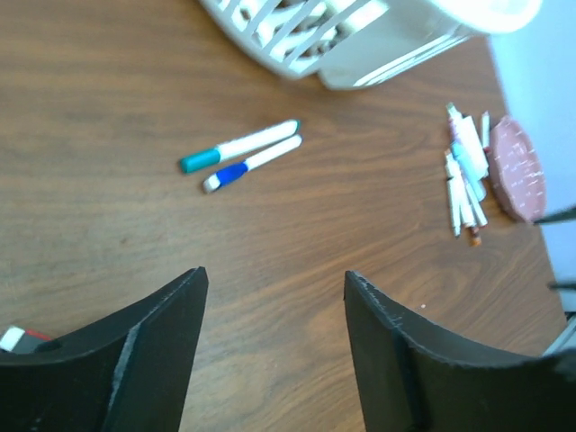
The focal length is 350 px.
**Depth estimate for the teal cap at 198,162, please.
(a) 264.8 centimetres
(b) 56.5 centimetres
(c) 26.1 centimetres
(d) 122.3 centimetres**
c

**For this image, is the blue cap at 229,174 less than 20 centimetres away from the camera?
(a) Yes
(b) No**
b

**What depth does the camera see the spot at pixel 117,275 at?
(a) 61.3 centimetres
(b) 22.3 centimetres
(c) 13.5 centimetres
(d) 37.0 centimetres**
b

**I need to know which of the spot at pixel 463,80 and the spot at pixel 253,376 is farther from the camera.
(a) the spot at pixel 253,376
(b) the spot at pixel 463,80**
b

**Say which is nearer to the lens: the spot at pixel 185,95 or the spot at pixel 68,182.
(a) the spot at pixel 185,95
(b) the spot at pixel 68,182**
b

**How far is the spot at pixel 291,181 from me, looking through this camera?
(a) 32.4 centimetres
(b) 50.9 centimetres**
a

